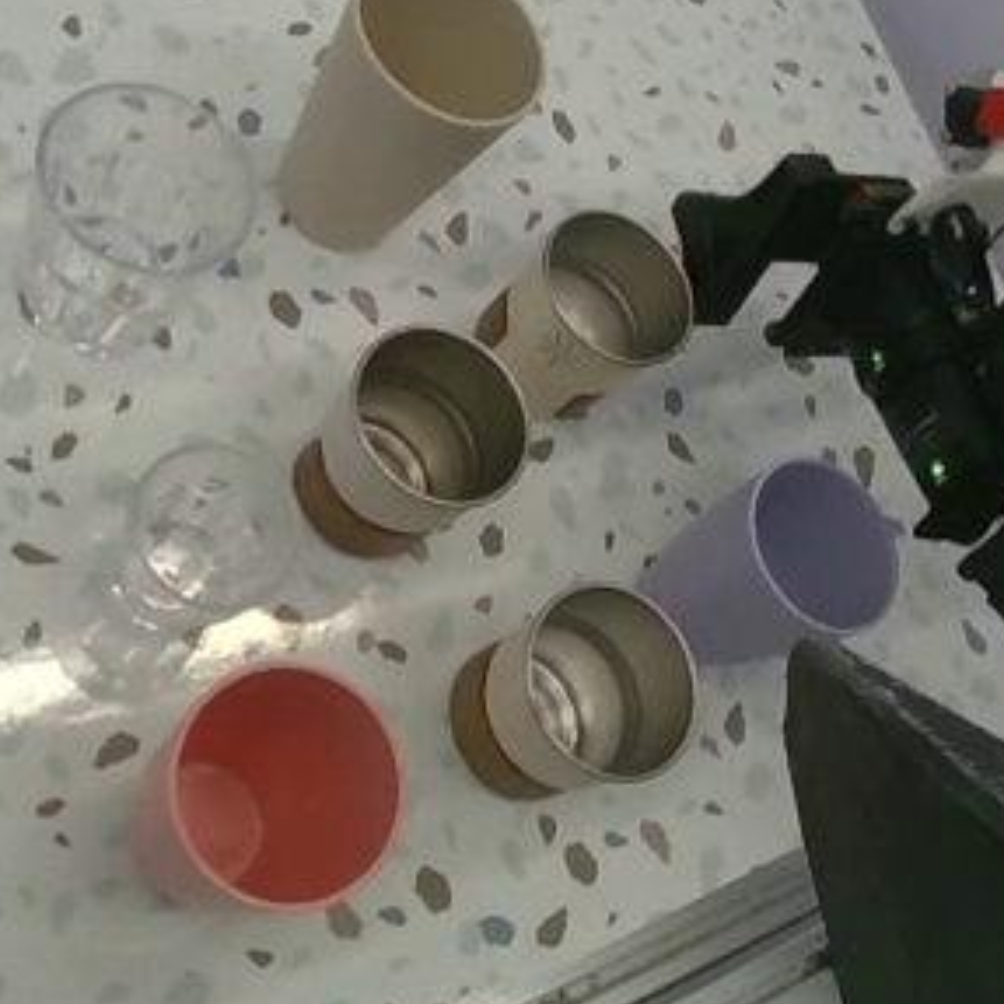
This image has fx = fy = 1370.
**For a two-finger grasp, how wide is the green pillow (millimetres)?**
Not found.

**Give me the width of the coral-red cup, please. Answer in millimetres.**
83 millimeters.

